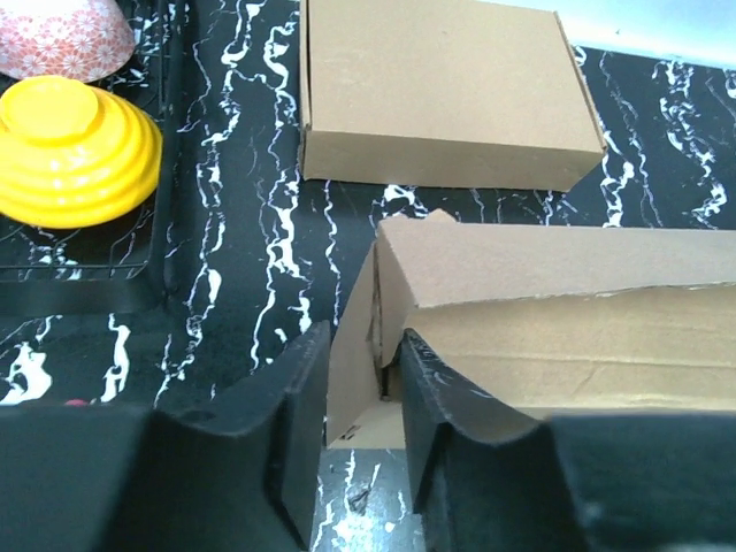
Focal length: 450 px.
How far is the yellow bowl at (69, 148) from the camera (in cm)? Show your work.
True span ≈ 9.8 cm
Edge pixels: (81, 82), (81, 227)
Span in the image = 227 - 82 = 145 px
Depth = focal length · true span / span in the image = 450 · 9.8 / 145 = 30.4 cm
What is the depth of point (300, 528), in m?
0.090
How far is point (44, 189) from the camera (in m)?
0.288
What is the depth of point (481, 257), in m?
0.155
